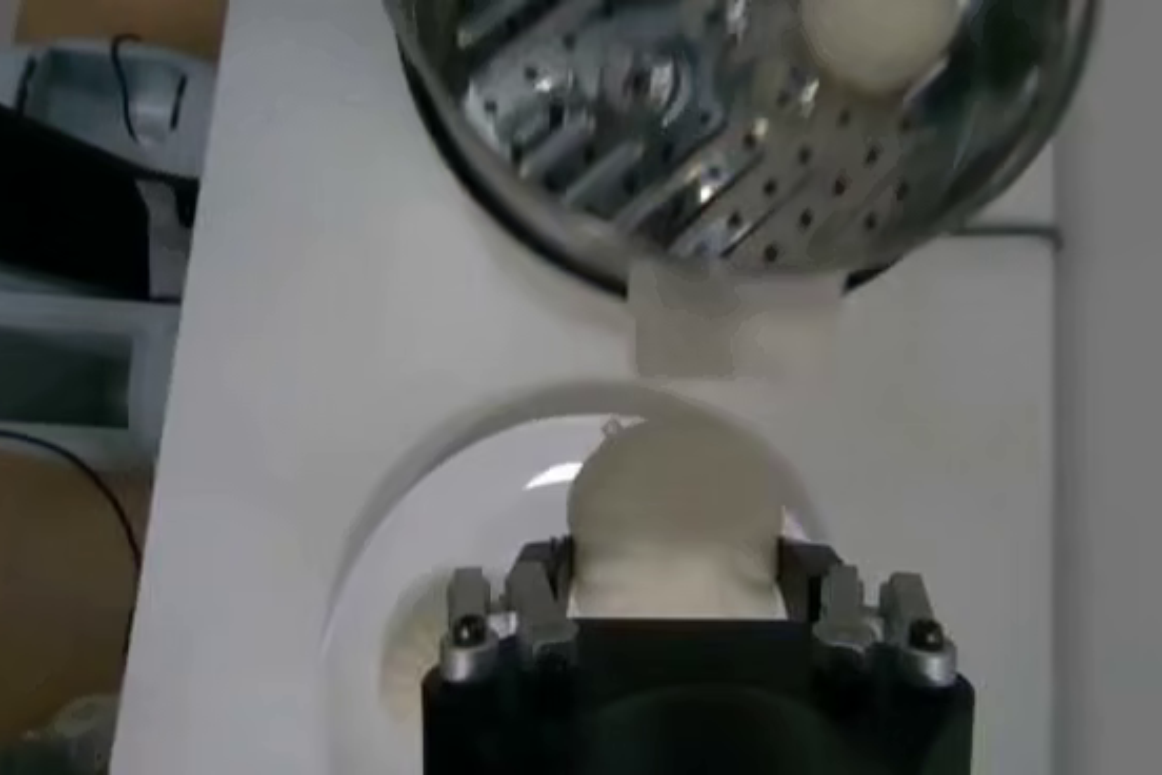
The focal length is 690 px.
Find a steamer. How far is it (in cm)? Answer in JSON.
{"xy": [676, 146], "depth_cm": 32.6}
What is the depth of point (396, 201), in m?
0.455
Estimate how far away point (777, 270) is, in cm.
26.5
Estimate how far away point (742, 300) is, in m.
0.270
